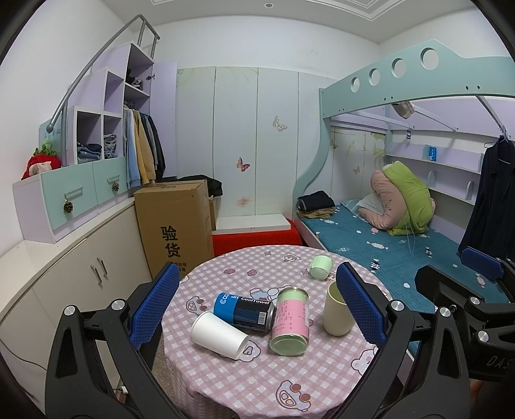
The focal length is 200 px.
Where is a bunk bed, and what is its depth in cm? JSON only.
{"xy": [402, 238], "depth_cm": 124.6}
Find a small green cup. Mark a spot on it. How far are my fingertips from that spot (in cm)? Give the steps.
Where the fingertips would meet: at (257, 259), depth ≈ 13.1 cm
Small green cup: at (321, 266), depth ≈ 48.6 cm
Forward = object depth − fingertip depth = 48.6 − 13.1 = 35.5 cm
Right of the fingertips ≈ 16.6 cm
Down from the fingertips ≈ 12.1 cm
Total distance = √(forward² + right² + down²) = √(35.5² + 16.6² + 12.1²) = 41.0 cm
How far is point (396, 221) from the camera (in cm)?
130.6
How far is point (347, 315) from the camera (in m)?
0.282
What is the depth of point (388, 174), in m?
1.461
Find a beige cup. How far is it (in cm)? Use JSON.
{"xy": [337, 309], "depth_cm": 28.9}
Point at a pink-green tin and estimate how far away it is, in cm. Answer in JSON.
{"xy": [289, 322], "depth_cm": 29.4}
